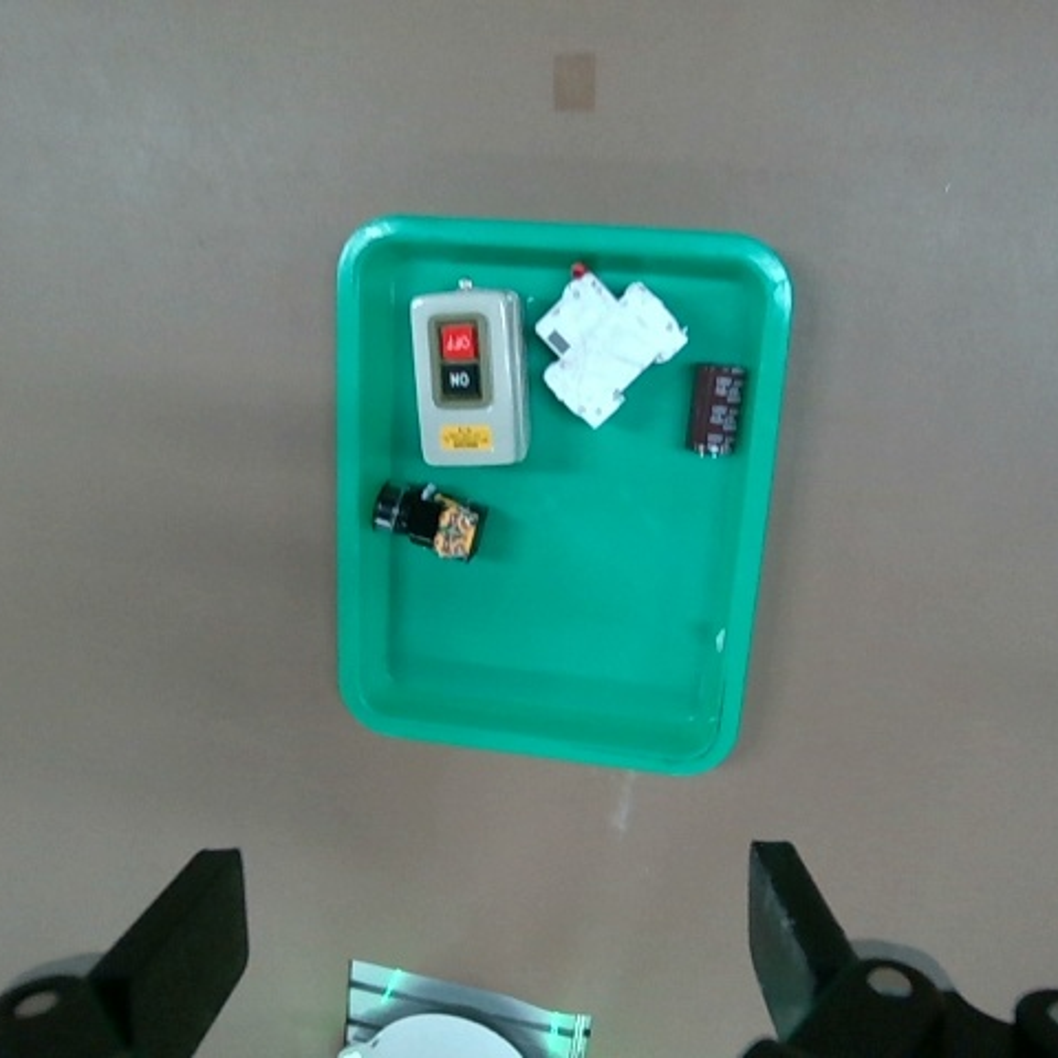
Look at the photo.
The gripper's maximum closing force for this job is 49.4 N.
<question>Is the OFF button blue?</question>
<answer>No, the OFF button is red.</answer>
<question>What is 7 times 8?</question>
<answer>7 times 8 is 56.</answer>
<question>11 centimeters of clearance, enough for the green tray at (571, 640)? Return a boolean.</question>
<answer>False</answer>
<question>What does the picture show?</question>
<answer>A green tray holding a few electrical parts sits on a brownish surface, with dark gripper jaws at the bottom edge of the view.</answer>
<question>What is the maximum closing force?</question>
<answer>The maximum closing force is 49.4 N.</answer>
